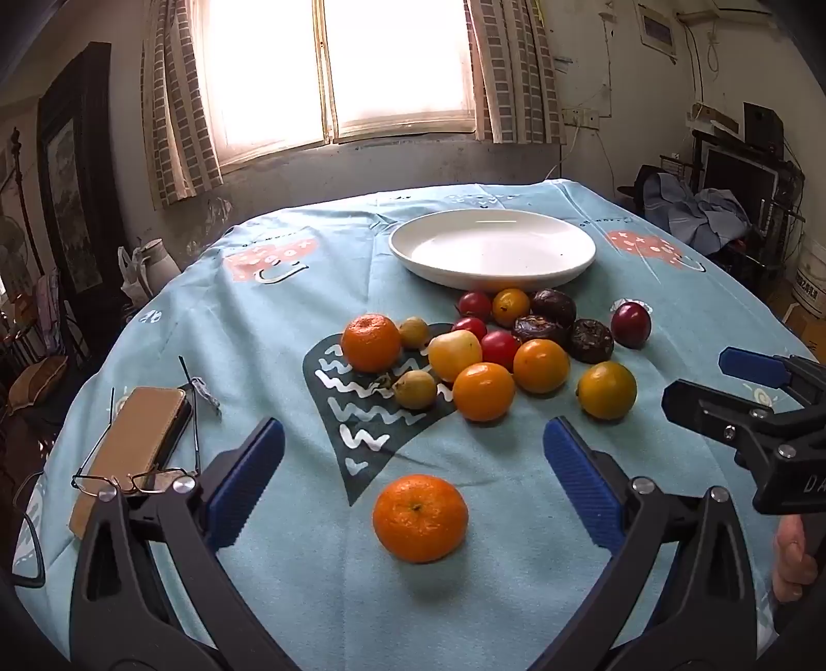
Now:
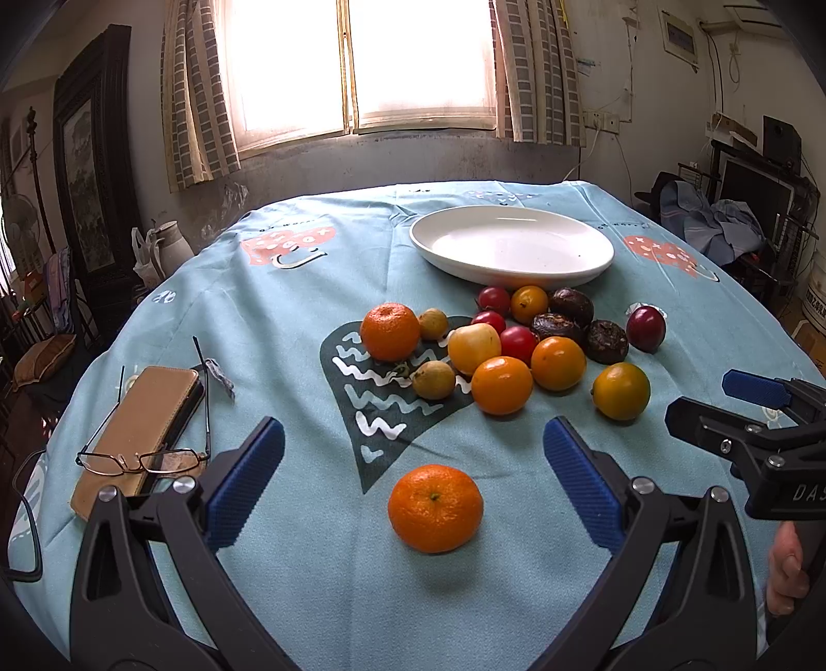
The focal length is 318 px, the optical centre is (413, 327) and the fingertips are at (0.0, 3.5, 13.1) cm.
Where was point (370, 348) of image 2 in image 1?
[351, 360]
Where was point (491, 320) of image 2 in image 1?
[471, 326]
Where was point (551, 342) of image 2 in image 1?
[532, 345]
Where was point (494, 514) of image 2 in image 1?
[481, 522]
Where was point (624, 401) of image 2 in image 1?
[610, 400]
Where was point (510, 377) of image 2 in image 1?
[491, 383]
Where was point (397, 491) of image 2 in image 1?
[380, 503]
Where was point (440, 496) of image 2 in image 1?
[422, 506]
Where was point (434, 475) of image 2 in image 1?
[416, 485]
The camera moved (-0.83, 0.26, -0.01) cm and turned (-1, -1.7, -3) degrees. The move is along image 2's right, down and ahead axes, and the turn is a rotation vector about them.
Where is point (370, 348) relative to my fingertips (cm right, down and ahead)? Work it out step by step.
Same point in image 1: (351, 360)
Lens distortion: small
Corrected for the turn = (351, 360) rotated by (1, 1.7, 3) degrees = (359, 351)
Disparity in x = 359 - 370 = -11 px
Pixels from centre = 359 - 413 = -54 px
Depth = (focal length * move right - pixels from centre * move ahead) / disparity = (318 * (-0.83) - (-54) * (-0.01)) / (-11) = (-263.94 - 0.54) / (-11) = -264.48 / (-11) = 24.0 cm
Right of the camera = (x - centre x) * depth / focal length = (370 - 413) * 24.0 / 318 = -3.2 cm
Down from the camera = (y - centre y) * depth / focal length = (348 - 327) * 24.0 / 318 = 1.6 cm
From the fingertips = (right, down, depth) - fingertips = (-3.2, 1.6, 24.0) - (0.0, 3.5, 13.1) = (-3.2, -1.9, 10.9) cm
Is that point where the fingertips would close? no
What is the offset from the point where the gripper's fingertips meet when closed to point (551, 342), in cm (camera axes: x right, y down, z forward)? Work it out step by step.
Same point in image 1: (532, 345)
Lens distortion: small
Corrected for the turn = (532, 345) rotated by (1, 1.7, 3) degrees = (542, 346)
Disparity in x = 542 - 551 = -9 px, too small to triangulate
Depth by eye ~ 20.4 cm
Right of the camera ~ 9.5 cm
Down from the camera ~ 1.0 cm
From the fingertips = (right, down, depth) - fingertips = (9.5, 1.0, 20.4) - (0.0, 3.5, 13.1) = (9.5, -2.5, 7.3) cm
Is that point where the fingertips would close? no
